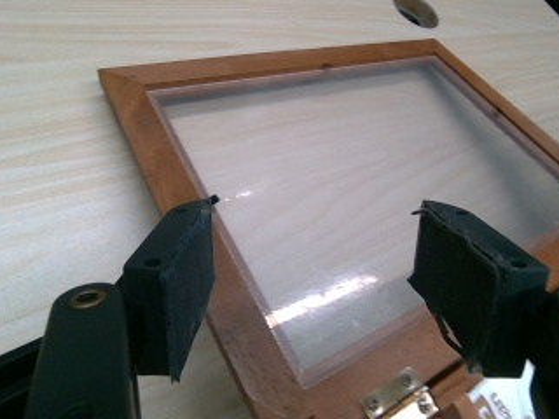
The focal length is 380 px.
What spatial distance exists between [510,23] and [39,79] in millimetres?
454

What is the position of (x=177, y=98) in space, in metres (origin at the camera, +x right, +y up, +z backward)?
(-0.056, 0.061, -0.208)

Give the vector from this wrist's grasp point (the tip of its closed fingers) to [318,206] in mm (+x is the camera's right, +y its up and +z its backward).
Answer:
(11, 9, -99)

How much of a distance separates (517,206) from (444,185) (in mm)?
63

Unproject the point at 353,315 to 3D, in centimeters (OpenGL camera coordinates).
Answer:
(3.7, -5.3, -18.8)

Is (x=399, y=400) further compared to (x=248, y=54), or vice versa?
(x=248, y=54)

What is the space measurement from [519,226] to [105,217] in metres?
0.26

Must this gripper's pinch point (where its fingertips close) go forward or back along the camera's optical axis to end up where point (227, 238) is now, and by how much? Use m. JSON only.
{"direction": "forward", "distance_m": 0.037}

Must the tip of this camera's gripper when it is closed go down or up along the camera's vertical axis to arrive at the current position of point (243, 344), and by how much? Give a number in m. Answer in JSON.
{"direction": "down", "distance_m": 0.037}

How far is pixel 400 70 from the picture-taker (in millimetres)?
297

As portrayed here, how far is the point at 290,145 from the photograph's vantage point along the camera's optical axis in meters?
0.23

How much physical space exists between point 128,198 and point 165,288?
0.13 meters

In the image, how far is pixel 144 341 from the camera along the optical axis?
0.224ft

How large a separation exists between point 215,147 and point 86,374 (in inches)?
6.64

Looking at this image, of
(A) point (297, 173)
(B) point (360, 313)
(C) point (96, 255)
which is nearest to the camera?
(C) point (96, 255)

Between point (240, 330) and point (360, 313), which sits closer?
point (240, 330)

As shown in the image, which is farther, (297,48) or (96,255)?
(297,48)

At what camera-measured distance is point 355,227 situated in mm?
214

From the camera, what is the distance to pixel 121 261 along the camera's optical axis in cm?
16.6

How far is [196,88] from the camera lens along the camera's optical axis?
209 millimetres

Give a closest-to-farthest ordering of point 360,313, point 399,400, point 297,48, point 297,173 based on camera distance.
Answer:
point 399,400
point 360,313
point 297,173
point 297,48

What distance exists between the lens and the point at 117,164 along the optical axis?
186mm

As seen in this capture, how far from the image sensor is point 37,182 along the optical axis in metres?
0.17

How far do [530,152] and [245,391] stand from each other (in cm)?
24.0

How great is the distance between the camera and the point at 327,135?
9.48 inches

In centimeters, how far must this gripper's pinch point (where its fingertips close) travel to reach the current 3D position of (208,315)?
4.9

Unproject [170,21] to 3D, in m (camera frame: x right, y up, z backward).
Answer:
(-0.070, 0.121, -0.243)
